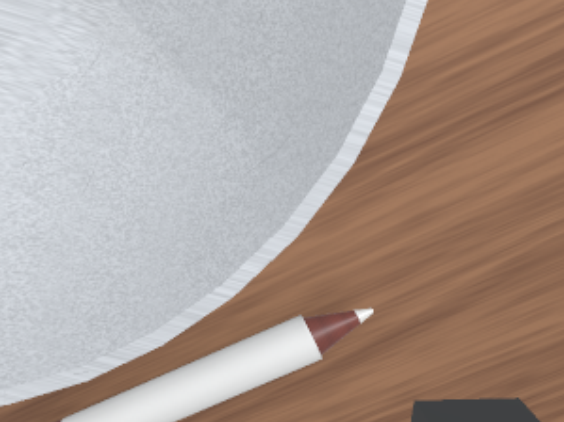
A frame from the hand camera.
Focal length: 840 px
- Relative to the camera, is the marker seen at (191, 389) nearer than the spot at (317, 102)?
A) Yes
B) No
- B) No
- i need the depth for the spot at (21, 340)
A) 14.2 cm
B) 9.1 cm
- A) 14.2 cm
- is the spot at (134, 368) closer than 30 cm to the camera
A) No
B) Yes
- B) Yes
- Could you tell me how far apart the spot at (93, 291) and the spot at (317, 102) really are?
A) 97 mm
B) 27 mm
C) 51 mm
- C) 51 mm
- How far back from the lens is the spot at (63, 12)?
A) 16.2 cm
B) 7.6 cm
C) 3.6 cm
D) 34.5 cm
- A) 16.2 cm
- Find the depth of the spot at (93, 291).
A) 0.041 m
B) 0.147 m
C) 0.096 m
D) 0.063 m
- B) 0.147 m
